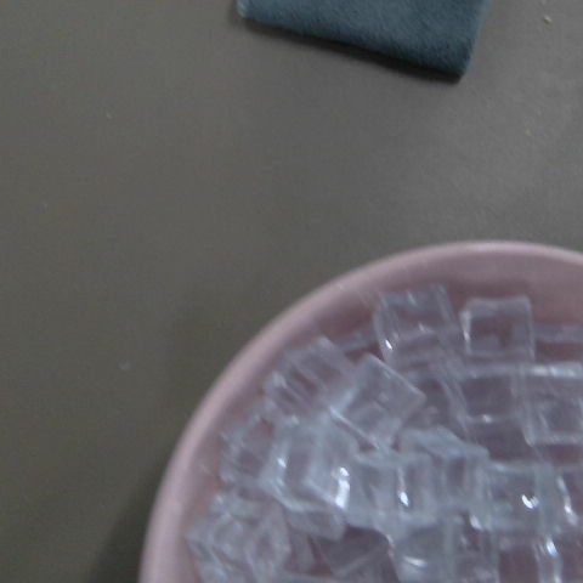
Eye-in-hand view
[INFO] the ice @ (415, 321) real width: 28 mm.
